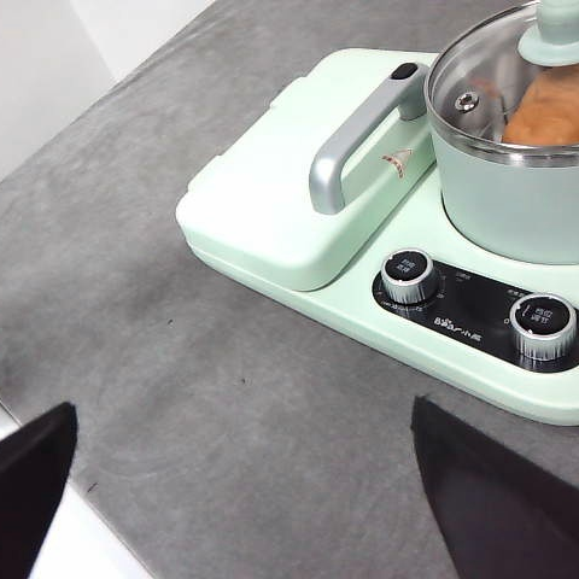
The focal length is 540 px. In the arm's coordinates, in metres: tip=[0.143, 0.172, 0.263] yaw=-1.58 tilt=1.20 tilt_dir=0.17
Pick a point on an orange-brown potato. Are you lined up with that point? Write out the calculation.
Orange-brown potato: at (569, 105)
Spot straight below the gripper: below the picture
Gap right in the picture ≈ 0.152 m
Gap up in the picture ≈ 0.225 m
Picture right, in the arm's axes = (cos(yaw), sin(yaw)) = (cos(-1.58), sin(-1.58)) = (-0.009, -1.000)
Picture up, in the arm's axes = (-sin(yaw), cos(yaw)) = (1.000, -0.009)
Move = gap right × picture right + gap up × picture up = 0.152 × (-0.009, -1.000) + 0.225 × (1.000, -0.009) = (0.224, -0.154) m
New position = tip + move = (0.143, 0.172) + (0.224, -0.154) = (0.367, 0.018) m
Length of the move = √(0.224² + (-0.154)²) = 0.272 m
Lined up (within 0.02 m)? 0.272 ≥ 0.02, so no
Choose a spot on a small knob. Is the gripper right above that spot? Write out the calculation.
Small knob: at (543, 320)
Spot straight below the gripper: below the picture
Gap right in the picture ≈ 0.104 m
Gap up in the picture ≈ 0.137 m
Picture right, in the arm's axes = (cos(yaw), sin(yaw)) = (cos(-1.58), sin(-1.58)) = (-0.009, -1.000)
Picture up, in the arm's axes = (-sin(yaw), cos(yaw)) = (1.000, -0.009)
Move = gap right × picture right + gap up × picture up = 0.104 × (-0.009, -1.000) + 0.137 × (1.000, -0.009) = (0.136, -0.105) m
New position = tip + move = (0.143, 0.172) + (0.136, -0.105) = (0.279, 0.067) m
Length of the move = √(0.136² + (-0.105)²) = 0.172 m
Lined up (within 0.02 m)? 0.172 ≥ 0.02, so no
